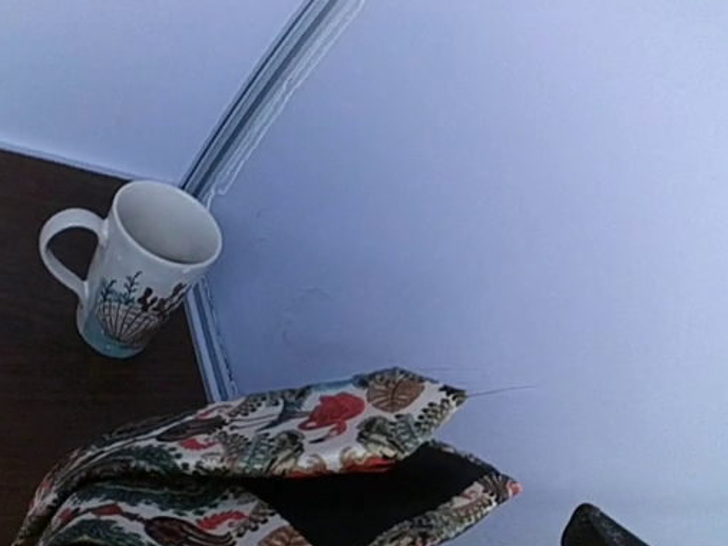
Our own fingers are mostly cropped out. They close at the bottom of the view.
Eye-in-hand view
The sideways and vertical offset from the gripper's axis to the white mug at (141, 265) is 15 centimetres to the left and 3 centimetres down.
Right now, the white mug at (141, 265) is 28 centimetres from the gripper tips.
